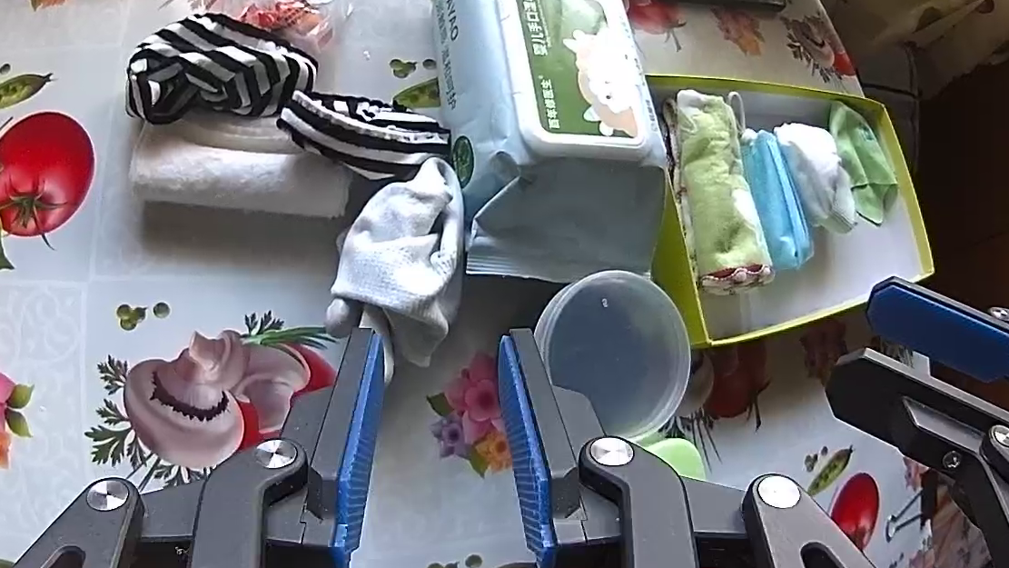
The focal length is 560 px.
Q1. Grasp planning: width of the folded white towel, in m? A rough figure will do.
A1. 0.04

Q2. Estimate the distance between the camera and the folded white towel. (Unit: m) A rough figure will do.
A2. 0.23

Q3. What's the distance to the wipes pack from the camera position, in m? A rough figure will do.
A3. 0.23

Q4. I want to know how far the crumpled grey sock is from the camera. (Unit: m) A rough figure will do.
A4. 0.21

